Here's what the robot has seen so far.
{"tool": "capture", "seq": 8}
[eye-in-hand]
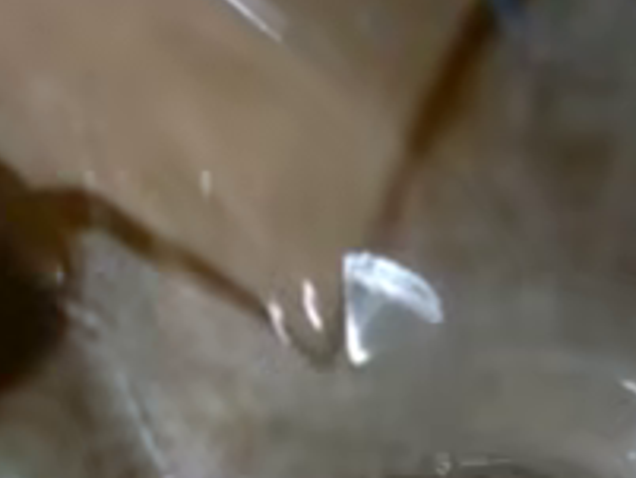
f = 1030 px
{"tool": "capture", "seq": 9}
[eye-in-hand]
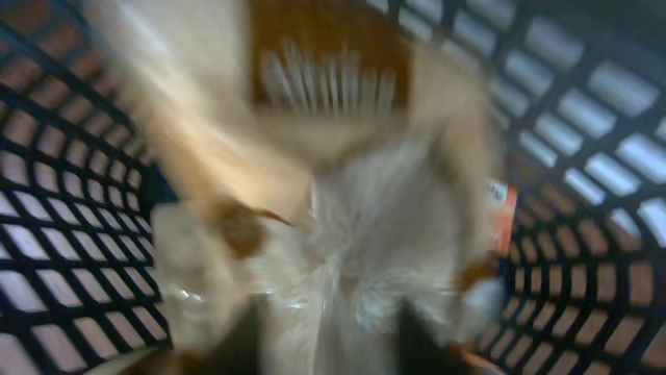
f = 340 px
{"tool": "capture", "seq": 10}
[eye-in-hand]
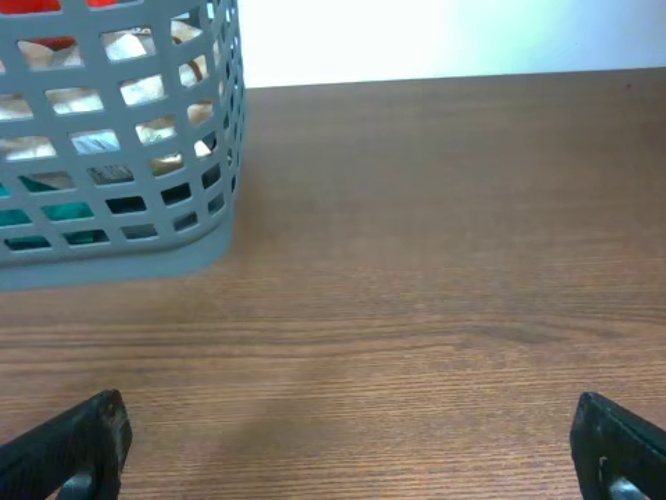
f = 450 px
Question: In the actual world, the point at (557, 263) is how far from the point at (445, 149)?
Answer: about 17.6 cm

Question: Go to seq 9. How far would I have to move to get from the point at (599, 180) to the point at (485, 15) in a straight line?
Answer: about 11.4 cm

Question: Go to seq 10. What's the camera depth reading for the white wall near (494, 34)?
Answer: about 54.8 cm

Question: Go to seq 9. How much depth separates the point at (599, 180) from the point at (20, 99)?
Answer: about 3.5 cm

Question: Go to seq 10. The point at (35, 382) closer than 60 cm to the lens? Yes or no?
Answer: yes

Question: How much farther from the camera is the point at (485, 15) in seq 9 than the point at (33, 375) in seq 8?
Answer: 7.9 cm

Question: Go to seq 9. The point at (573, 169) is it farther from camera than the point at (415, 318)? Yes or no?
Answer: yes

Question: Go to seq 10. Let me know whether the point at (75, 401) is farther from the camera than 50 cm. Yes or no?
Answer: no

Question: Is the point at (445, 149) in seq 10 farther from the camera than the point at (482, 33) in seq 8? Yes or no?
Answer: yes

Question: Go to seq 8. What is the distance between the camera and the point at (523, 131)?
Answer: about 8.0 cm

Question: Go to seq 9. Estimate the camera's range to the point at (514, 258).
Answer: about 30.5 cm

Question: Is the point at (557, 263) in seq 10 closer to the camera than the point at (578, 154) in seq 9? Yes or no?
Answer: no

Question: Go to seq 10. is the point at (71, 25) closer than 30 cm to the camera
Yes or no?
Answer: yes

